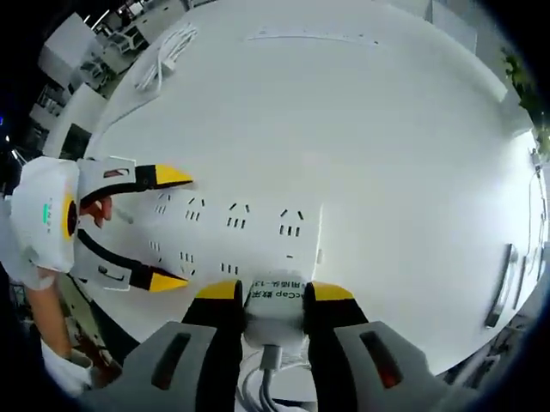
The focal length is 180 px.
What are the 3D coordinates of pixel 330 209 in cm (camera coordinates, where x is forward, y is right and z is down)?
(16.6, 5.2, 0.3)

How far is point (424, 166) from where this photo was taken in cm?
15.7

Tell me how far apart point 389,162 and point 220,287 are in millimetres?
194

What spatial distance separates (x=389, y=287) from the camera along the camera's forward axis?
0.143 metres

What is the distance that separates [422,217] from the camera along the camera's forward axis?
0.491ft

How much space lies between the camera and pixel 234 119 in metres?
0.198

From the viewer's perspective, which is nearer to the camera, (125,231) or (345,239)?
(345,239)

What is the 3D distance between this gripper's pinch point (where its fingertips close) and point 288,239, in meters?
0.032

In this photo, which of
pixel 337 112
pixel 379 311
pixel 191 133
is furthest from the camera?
pixel 191 133

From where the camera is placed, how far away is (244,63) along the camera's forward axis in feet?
0.708

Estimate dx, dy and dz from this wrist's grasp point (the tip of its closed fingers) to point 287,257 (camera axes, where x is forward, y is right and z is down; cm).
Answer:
(1.3, -0.1, -1.4)

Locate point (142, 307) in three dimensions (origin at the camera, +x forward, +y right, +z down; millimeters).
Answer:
(176, -189, 146)

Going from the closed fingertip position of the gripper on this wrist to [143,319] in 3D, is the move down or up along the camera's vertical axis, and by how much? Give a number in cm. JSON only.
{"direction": "down", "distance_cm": 11.2}

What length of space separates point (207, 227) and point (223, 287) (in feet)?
0.237

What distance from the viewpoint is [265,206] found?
156mm

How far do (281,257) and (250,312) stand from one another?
0.197 feet

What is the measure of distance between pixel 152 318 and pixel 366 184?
315mm

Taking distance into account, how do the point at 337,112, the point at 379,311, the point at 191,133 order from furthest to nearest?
the point at 191,133
the point at 337,112
the point at 379,311

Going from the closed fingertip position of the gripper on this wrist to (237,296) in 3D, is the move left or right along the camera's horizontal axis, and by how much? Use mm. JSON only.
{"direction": "left", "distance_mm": 31}

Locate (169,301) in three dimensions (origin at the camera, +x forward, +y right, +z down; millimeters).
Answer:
(172, -129, 118)

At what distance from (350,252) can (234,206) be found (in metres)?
0.115

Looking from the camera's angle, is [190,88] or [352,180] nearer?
[352,180]

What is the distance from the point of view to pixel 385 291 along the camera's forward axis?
14.3 centimetres

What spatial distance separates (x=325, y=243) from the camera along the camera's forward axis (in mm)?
162

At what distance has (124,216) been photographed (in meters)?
0.202

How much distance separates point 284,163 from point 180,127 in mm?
157

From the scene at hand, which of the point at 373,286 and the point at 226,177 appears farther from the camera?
the point at 226,177
